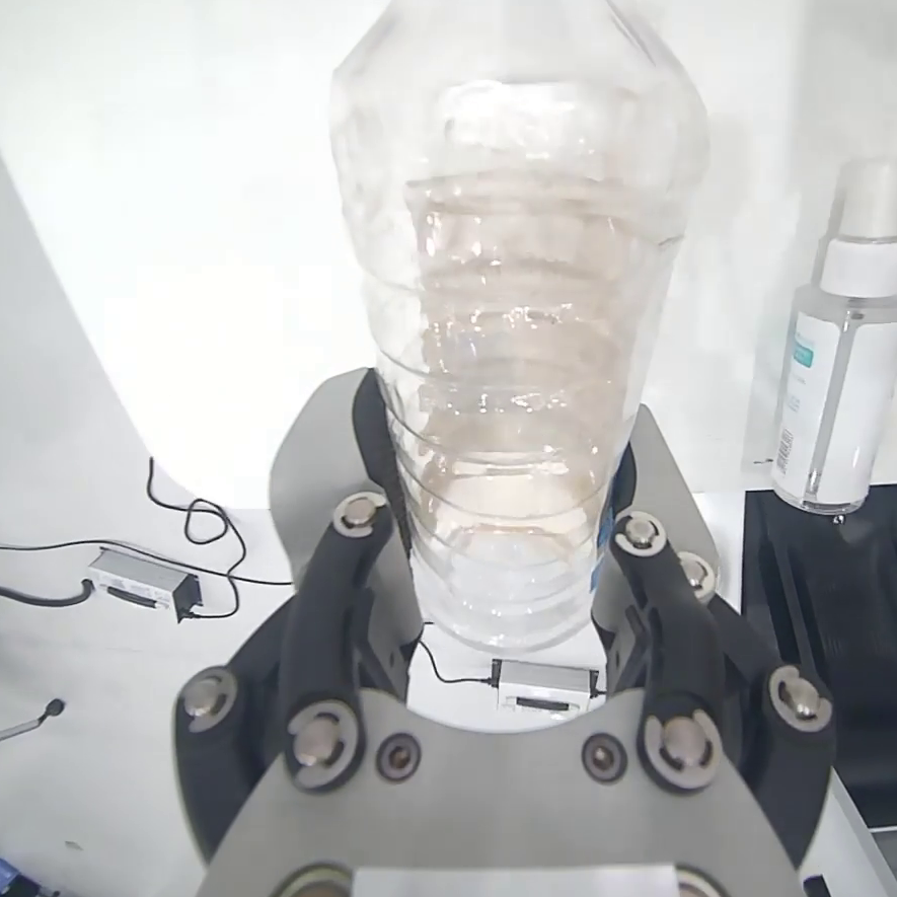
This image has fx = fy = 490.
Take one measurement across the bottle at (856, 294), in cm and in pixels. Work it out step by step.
Actual size ≈ 14.0 cm
Opposite edges: (804, 509), (889, 159)
Size in the image = √((889 − 804)² + (509 − 159)²) = 360 px
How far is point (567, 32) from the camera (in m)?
0.063
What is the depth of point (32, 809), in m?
2.185
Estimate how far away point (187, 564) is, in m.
1.213
